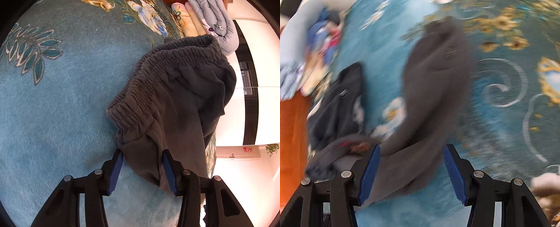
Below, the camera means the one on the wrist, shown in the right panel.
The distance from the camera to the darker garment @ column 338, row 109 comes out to 0.31 metres.
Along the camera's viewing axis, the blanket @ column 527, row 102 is 0.15 metres out.
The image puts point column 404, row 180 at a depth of 0.19 metres.
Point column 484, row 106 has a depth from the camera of 0.19 metres.
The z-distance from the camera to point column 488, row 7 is 0.20 metres.
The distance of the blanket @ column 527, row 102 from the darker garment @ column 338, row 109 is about 0.39 metres.
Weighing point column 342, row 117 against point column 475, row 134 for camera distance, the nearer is point column 475, row 134.
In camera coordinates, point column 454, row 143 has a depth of 0.20 metres.
